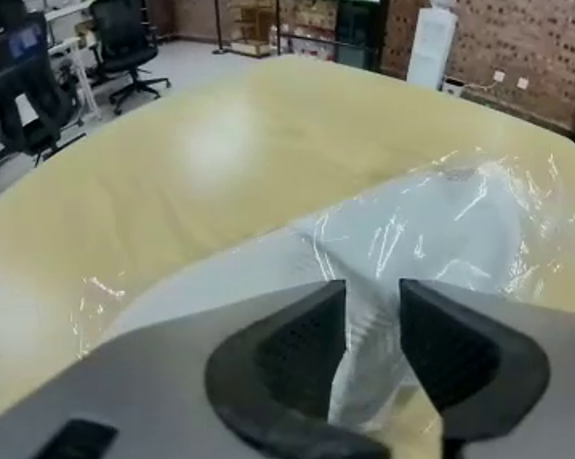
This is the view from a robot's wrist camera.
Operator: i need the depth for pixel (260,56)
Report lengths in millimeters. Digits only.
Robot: 2651
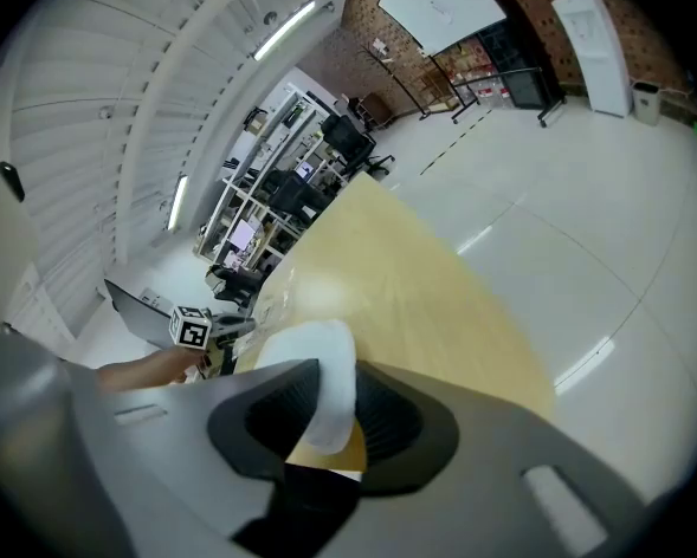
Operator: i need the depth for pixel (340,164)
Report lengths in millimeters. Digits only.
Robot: 2577
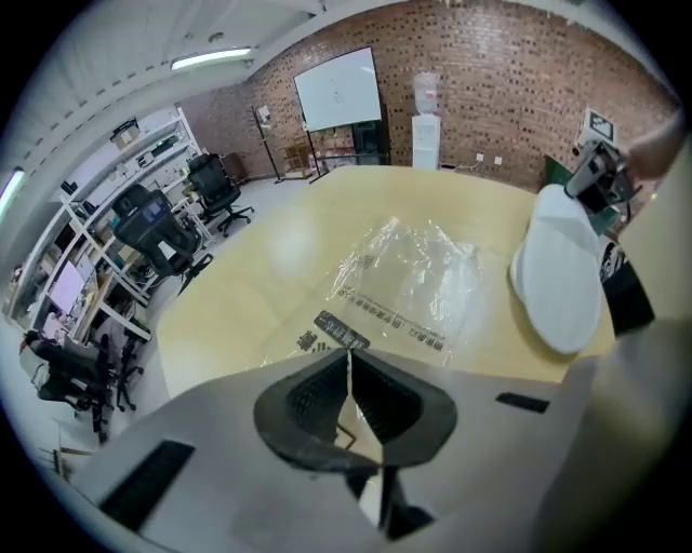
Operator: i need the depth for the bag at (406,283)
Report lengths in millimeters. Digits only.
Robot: 148
